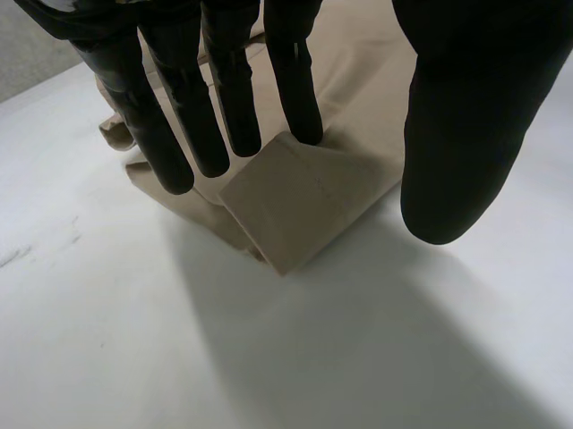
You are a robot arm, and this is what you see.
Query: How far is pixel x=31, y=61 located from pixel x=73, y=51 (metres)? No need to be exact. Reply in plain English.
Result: A straight line from pixel x=31, y=61 to pixel x=73, y=51 would be 0.07 m long.
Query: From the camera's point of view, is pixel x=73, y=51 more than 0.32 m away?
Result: yes
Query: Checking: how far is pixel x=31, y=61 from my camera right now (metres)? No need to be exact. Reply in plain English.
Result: Measured from the camera, pixel x=31, y=61 is 0.62 m away.
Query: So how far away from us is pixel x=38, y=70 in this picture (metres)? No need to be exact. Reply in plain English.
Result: Pixel x=38, y=70 lies at roughly 0.63 m from the camera.
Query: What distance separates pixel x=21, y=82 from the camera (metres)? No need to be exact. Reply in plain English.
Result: Pixel x=21, y=82 is at a depth of 0.63 m.
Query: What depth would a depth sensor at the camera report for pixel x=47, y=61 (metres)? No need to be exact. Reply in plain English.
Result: In camera coordinates, pixel x=47, y=61 has a depth of 0.63 m.
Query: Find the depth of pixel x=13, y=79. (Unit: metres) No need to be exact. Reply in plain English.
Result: The distance between the camera and pixel x=13, y=79 comes out to 0.62 m.
